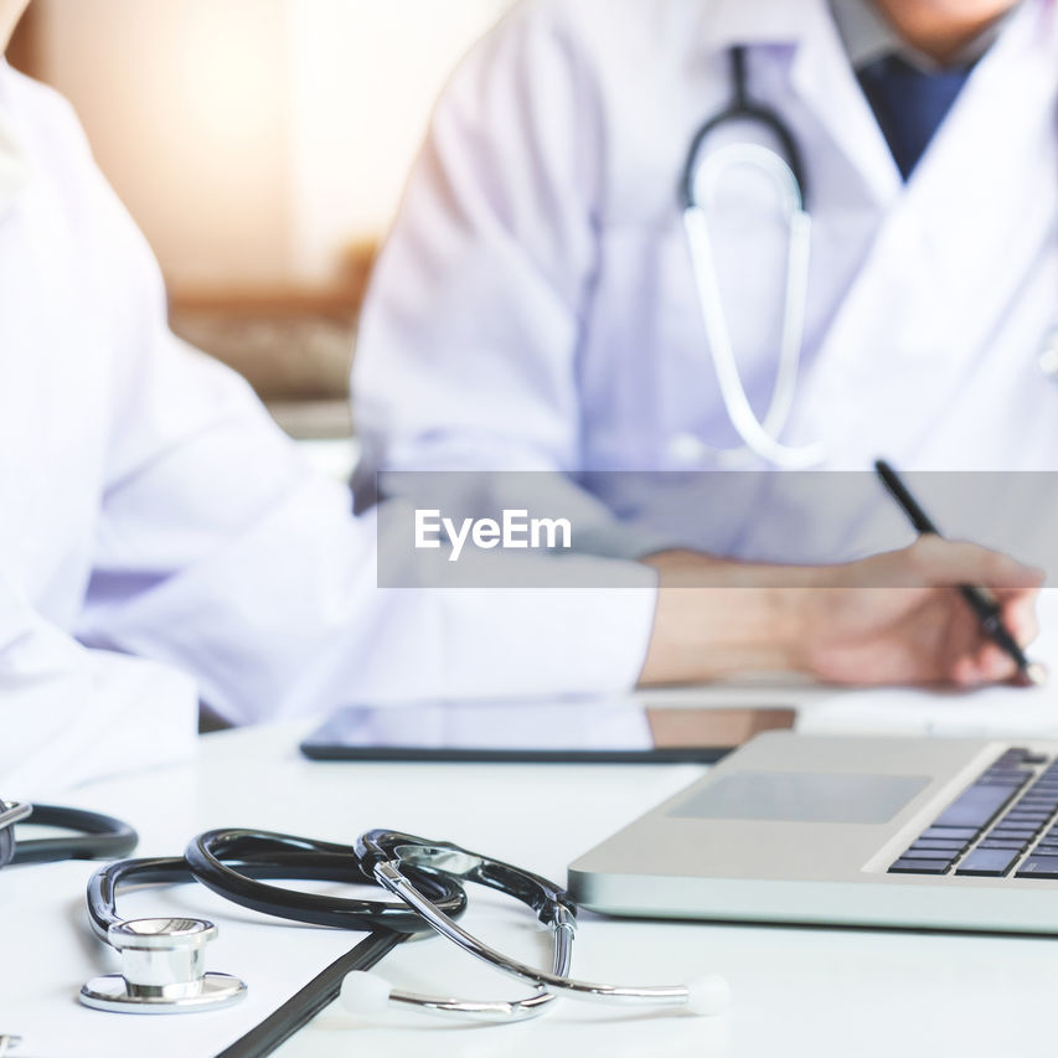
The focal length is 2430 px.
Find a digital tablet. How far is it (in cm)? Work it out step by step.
Pixel: (545, 733)
Endpoints: (302, 747), (791, 723)
Apparent size = √((791 − 302)² + (747 − 723)²) = 490 px
Actual size ≈ 21.8 cm
Distance = focal length × actual size / apparent size = 2430 × 21.8 / 490 = 108.1 cm
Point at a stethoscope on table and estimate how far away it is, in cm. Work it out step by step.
Pixel: (390, 920)
Endpoints: (89, 911), (723, 982)
Apparent size = √((723 − 89)² + (982 − 911)²) = 638 px
Actual size ≈ 18.7 cm
Distance = focal length × actual size / apparent size = 2430 × 18.7 / 638 = 71.2 cm
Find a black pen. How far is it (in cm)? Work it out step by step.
Pixel: (968, 592)
Endpoints: (876, 459), (1040, 684)
Apparent size = √((1040 − 876)² + (684 − 459)²) = 278 px
Actual size ≈ 13.9 cm
Distance = focal length × actual size / apparent size = 2430 × 13.9 / 278 = 121.5 cm
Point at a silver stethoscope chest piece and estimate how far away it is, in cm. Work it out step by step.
Pixel: (161, 969)
Endpoints: (81, 987), (240, 979)
Apparent size = √((240 − 81)² + (987 − 979)²) = 159 px
Actual size ≈ 4.4 cm
Distance = focal length × actual size / apparent size = 2430 × 4.4 / 159 = 67.2 cm
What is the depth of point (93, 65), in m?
1.431
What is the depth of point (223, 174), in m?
1.523
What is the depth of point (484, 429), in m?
1.493
